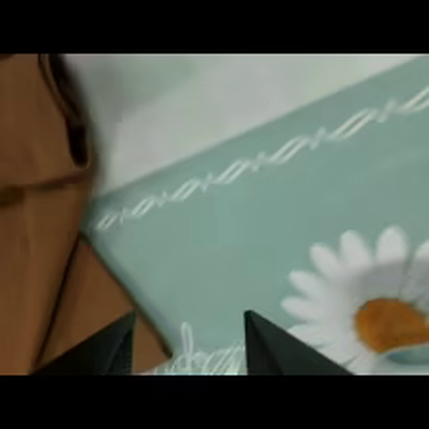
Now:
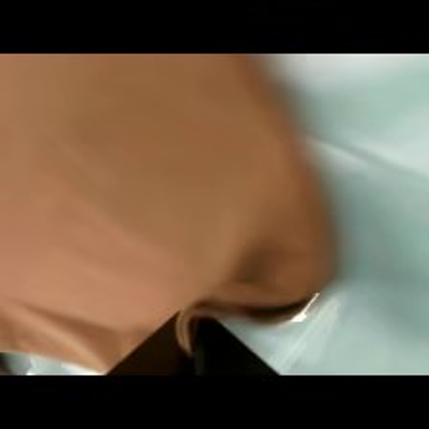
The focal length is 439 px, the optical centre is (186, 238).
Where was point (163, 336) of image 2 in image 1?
on the gripper
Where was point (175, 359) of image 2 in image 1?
on the gripper
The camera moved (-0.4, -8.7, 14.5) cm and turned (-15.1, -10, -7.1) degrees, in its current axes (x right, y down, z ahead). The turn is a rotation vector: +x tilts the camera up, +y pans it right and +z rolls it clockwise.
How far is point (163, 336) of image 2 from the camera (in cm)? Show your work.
Same point in image 1: it moves with the camera, so can't triangulate
Depth by eye ≈ 16.2 cm
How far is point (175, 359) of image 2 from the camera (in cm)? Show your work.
Same point in image 1: it moves with the camera, so can't triangulate
Depth by eye ≈ 14.6 cm
